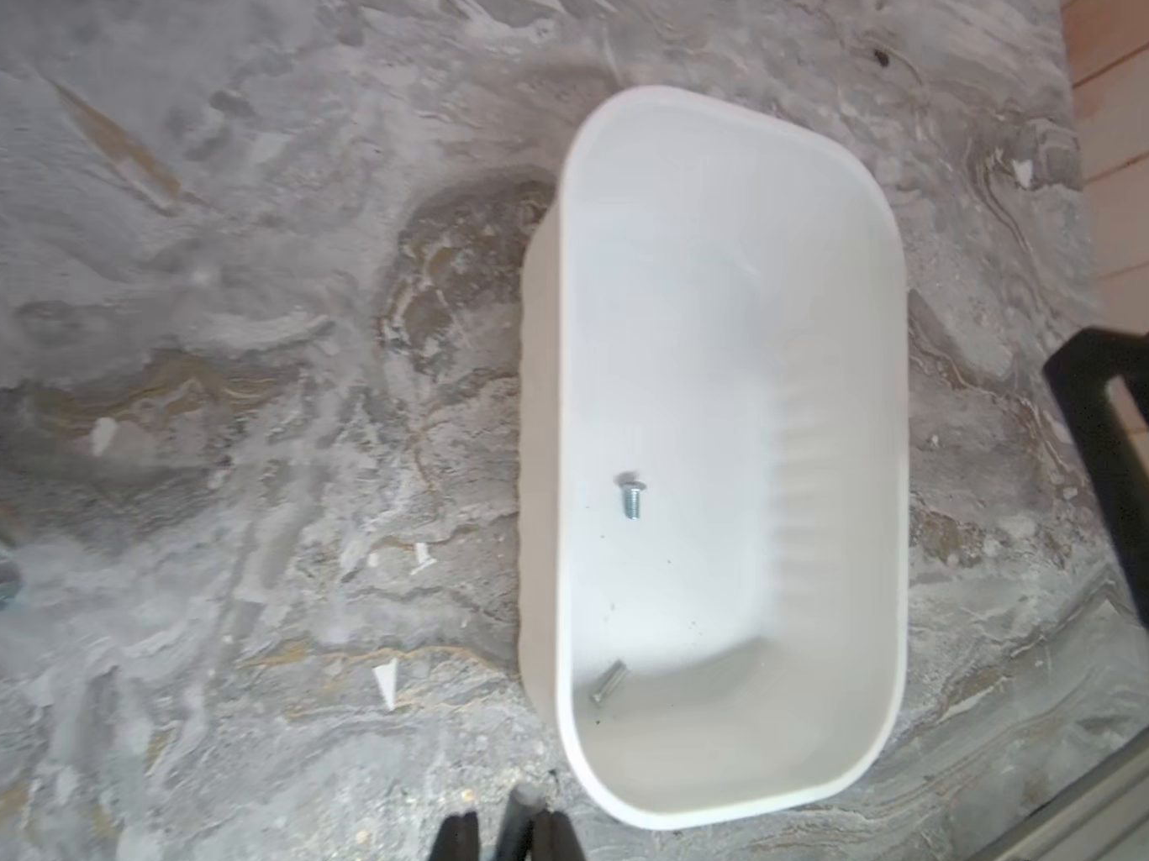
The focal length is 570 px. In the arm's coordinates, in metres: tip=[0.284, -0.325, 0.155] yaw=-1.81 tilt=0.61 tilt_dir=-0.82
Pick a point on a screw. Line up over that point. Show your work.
Screw: at (633, 489)
Where the gripper would land: (504, 833)
Gap right in the picture ≈ 0.114 m
Gap up in the picture ≈ 0.066 m
Picture right, in the arm's axes = (cos(yaw), sin(yaw)) = (cos(-1.81), sin(-1.81)) = (-0.237, -0.972)
Picture up, in the arm's axes = (-sin(yaw), cos(yaw)) = (0.972, -0.237)
Move = gap right * picture right + gap up * picture up = 0.114 * (-0.237, -0.972) + 0.066 * (0.972, -0.237) = (0.037, -0.126) m
Target = tip + move = (0.284, -0.325) + (0.037, -0.126) = (0.321, -0.451) m
Distance to move = sqrt(0.037^2 + (-0.126)^2) = 0.131 m
Lined up before the move (within 0.02 m)? 0.131 >= 0.02, so no
